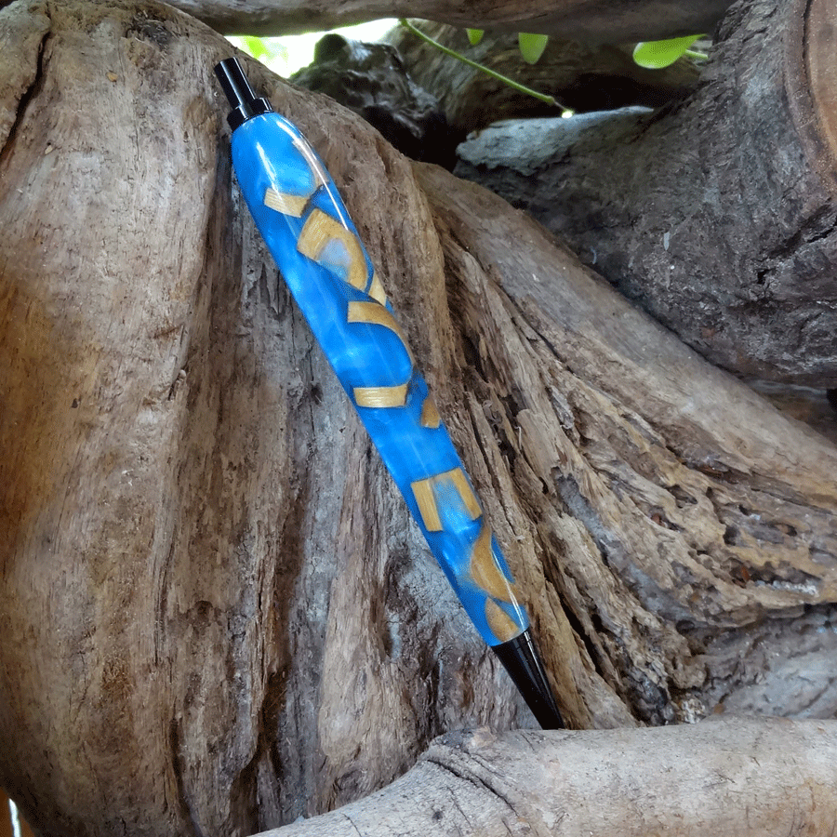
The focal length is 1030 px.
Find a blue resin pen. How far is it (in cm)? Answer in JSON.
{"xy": [378, 370], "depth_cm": 21.1}
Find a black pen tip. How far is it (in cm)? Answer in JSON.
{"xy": [530, 678], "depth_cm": 21.1}
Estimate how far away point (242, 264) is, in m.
0.224
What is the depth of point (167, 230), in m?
0.208
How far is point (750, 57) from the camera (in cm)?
22.6
